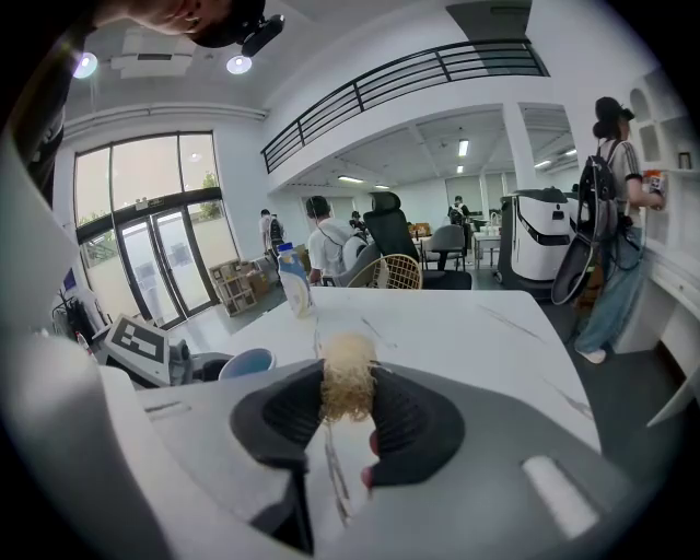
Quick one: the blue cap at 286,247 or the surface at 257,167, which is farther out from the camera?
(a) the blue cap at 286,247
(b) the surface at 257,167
b
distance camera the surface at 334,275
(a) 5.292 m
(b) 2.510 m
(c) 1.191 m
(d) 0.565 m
c
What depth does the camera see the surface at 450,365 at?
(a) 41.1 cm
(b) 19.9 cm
b
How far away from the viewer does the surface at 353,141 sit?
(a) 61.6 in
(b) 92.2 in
b
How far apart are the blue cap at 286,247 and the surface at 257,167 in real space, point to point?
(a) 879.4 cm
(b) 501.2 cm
b
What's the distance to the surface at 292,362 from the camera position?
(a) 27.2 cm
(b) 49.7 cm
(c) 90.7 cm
a
